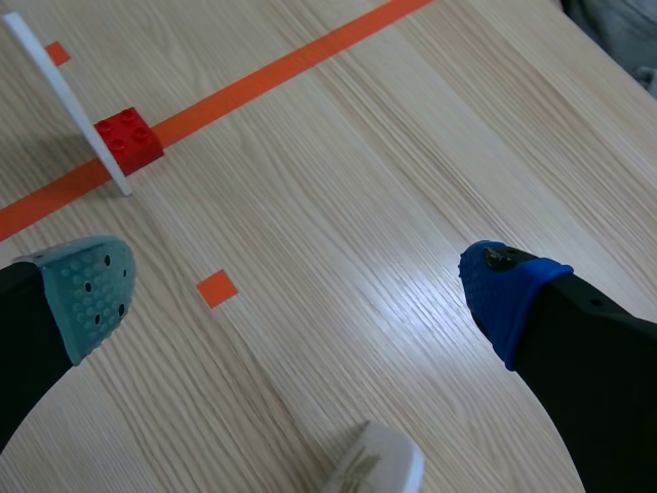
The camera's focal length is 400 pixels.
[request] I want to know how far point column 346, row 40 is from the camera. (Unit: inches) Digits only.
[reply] 13.1
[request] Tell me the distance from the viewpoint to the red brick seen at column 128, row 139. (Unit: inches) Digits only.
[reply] 10.2
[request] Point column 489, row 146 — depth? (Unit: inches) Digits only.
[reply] 12.6
